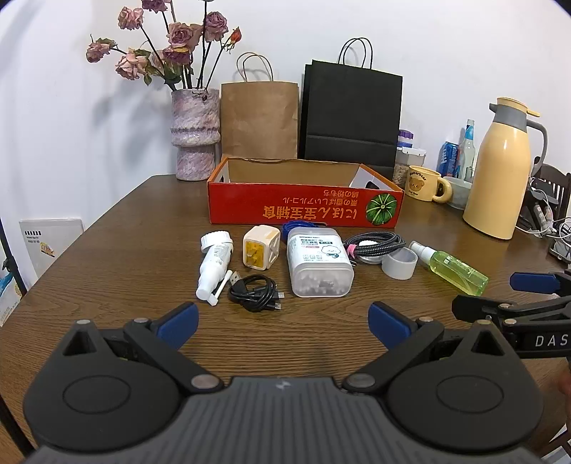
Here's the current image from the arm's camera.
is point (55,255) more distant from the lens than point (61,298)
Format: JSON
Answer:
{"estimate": true}
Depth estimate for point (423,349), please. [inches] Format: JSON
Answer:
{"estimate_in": 2.7}
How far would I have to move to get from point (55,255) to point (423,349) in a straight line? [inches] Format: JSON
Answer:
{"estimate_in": 49.5}
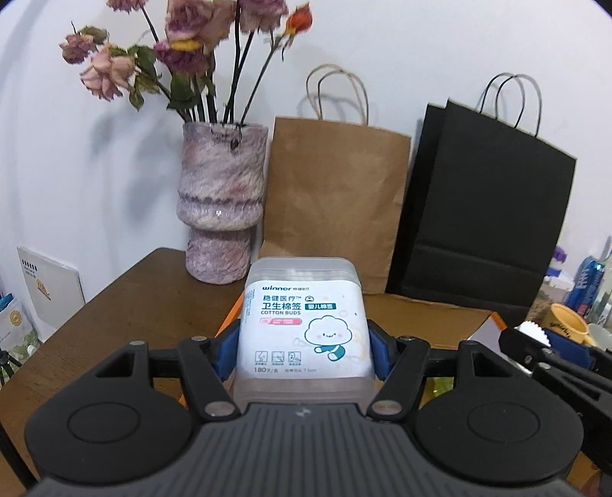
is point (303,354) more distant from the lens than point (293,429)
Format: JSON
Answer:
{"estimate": true}
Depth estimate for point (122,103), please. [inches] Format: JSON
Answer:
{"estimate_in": 17.2}
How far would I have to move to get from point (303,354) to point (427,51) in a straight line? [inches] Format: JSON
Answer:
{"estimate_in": 18.9}
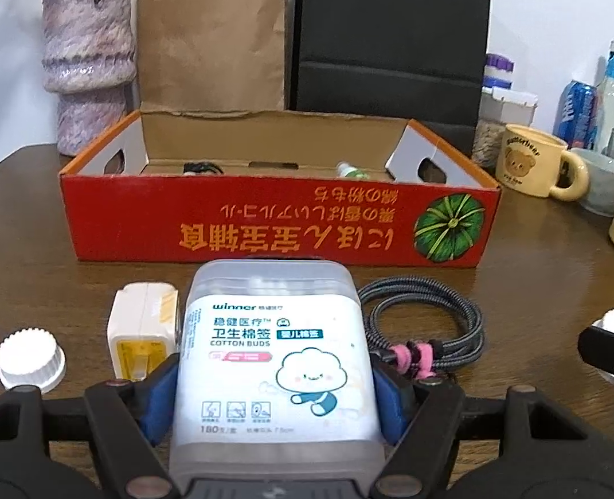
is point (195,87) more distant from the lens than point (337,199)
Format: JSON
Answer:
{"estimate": true}
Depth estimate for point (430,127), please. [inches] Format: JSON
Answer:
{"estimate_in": 21.6}
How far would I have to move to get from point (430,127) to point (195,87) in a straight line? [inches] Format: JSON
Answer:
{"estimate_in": 12.7}
